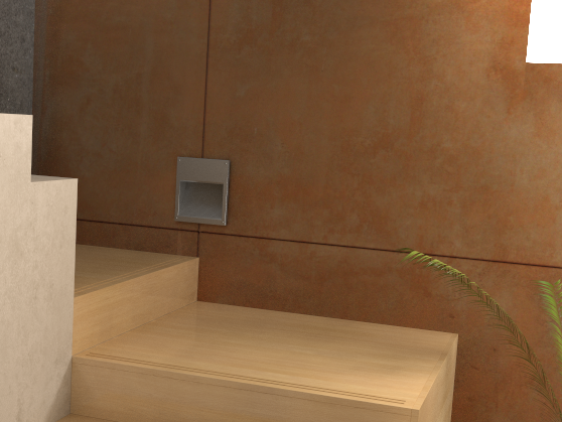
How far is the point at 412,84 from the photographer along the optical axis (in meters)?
3.32

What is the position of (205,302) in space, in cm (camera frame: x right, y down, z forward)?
(-31, 37, 361)

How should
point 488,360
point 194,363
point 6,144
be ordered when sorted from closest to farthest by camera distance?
point 6,144
point 194,363
point 488,360

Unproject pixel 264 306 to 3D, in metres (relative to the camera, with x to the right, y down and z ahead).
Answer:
(-0.07, 0.38, 3.55)

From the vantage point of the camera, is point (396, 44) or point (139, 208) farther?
point (139, 208)

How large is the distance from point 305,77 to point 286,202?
1.60 ft

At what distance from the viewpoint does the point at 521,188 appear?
3.23m

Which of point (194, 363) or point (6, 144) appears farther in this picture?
point (194, 363)

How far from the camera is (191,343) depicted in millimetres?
2926

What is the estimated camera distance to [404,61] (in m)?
3.32

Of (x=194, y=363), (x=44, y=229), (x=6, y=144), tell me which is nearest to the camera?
(x=6, y=144)

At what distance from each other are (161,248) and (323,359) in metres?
1.08

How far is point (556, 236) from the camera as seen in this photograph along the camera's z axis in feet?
10.5

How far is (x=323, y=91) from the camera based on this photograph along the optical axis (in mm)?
3417

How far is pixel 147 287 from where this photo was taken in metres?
3.16

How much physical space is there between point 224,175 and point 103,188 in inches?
21.7

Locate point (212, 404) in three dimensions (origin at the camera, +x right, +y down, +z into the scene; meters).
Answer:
(-0.20, 0.56, 2.56)

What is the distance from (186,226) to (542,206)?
138 cm

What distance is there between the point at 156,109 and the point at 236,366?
52.6 inches

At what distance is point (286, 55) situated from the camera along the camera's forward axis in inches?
136

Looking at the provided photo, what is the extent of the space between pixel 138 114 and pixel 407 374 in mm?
1608

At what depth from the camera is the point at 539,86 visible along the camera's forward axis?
3.19 m

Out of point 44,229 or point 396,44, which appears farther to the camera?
point 396,44
